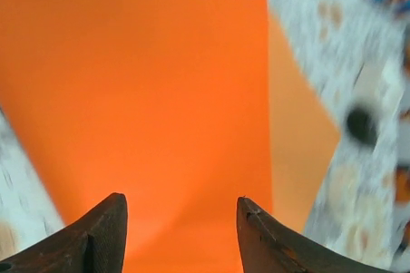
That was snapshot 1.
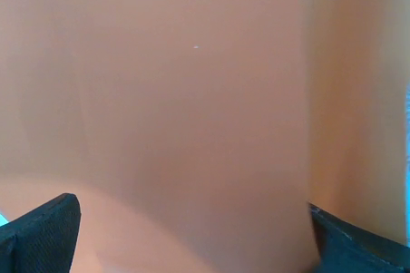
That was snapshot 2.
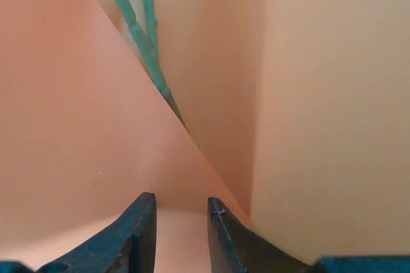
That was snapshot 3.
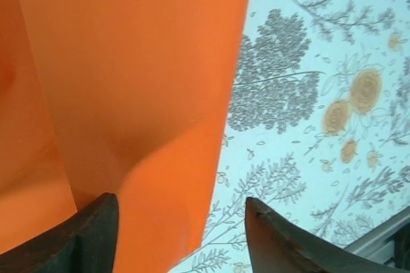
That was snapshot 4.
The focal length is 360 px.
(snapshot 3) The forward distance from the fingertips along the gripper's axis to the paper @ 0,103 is 3.3 cm.
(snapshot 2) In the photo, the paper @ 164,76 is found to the left of the gripper.
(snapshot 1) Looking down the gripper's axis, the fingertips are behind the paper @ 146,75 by 16.6 cm.
